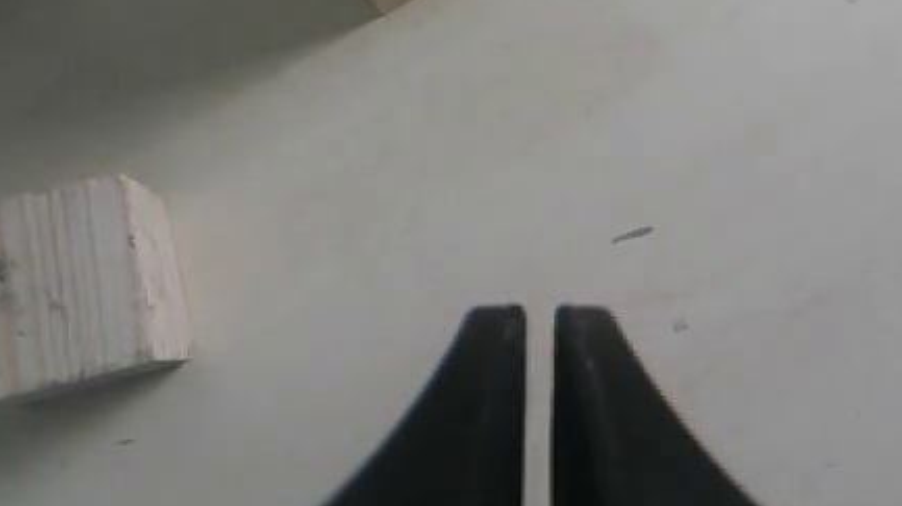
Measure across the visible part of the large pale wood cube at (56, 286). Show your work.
Physical span ≈ 5.1 cm
Edge pixels: (38, 194), (77, 388)
Span in the image = √((77 − 38)² + (388 − 194)²) = 198 px
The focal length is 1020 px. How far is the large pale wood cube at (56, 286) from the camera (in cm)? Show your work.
Distance = focal length × physical span ÷ span in the image = 1020 × 5.1 ÷ 198 = 26.3 cm
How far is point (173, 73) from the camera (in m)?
0.328
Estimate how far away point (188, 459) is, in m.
0.303
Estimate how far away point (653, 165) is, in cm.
34.1
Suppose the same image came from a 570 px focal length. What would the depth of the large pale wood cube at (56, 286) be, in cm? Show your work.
Distance = focal length × physical span ÷ span in the image = 570 × 5.1 ÷ 198 = 14.7 cm
